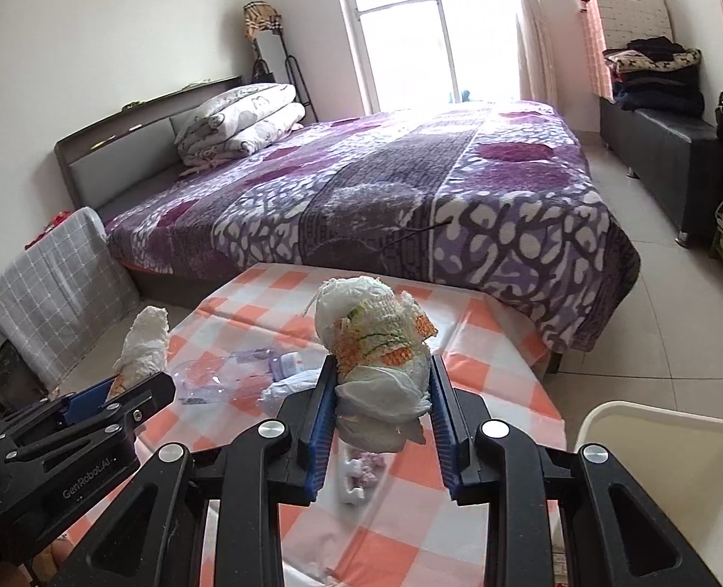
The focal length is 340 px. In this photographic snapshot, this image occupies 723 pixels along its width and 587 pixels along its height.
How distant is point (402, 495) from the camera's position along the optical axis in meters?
0.258

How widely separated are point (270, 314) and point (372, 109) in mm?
2523

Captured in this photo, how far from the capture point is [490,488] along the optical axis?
6.4 cm

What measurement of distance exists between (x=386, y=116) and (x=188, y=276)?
1287 millimetres

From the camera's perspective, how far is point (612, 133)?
1403mm

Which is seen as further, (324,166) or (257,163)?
(257,163)

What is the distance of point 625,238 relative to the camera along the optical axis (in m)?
0.403

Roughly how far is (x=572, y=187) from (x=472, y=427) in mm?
544

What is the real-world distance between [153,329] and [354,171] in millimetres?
641

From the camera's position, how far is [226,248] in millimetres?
770

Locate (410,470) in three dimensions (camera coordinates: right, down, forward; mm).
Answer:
(43, 162, 276)

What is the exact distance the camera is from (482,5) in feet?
5.277

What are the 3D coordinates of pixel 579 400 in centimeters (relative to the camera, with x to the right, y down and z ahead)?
(41.6, 21.1, 52.9)

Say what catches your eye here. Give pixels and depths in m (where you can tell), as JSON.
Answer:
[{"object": "small white wad", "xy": [286, 391]}, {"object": "table", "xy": [412, 528], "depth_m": 0.231}, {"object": "bin", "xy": [659, 456]}]

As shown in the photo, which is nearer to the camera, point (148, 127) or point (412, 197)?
point (412, 197)

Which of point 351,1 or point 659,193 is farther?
point 351,1

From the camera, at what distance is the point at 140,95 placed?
1.491 meters

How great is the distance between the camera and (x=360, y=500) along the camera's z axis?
0.832 feet
